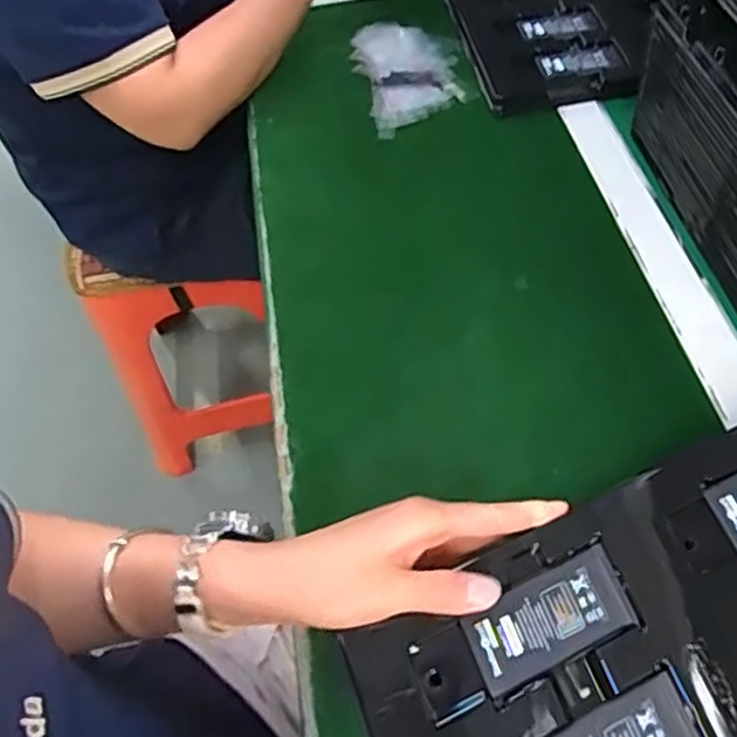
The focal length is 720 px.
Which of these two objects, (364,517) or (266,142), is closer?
(364,517)

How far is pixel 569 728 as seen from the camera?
0.374 metres

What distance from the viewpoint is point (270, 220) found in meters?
0.645

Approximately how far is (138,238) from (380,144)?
0.356 metres

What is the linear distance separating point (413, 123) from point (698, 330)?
346 millimetres

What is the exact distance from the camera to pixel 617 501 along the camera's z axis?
40.8 cm

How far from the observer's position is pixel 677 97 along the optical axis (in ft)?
1.765

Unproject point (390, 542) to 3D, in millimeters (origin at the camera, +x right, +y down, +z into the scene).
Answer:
(14, 88, 392)

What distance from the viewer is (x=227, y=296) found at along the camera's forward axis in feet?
3.421

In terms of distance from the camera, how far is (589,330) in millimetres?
532

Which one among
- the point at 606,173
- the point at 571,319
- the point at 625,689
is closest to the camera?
the point at 625,689

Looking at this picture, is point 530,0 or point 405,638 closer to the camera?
point 405,638

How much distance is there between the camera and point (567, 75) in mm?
678

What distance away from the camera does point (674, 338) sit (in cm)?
51.3

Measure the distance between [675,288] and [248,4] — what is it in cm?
49.3

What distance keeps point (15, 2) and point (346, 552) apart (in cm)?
49.6

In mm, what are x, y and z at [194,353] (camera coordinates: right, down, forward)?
(-328, -38, 1494)

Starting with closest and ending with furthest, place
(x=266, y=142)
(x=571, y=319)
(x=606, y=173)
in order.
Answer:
(x=571, y=319) < (x=606, y=173) < (x=266, y=142)

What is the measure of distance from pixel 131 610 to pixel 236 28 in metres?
0.527

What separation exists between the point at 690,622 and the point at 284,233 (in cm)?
43.0

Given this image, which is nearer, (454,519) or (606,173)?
(454,519)

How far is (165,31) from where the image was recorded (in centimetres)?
66.4

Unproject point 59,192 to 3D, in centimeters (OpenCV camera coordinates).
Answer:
(-34.2, -20.4, 86.8)
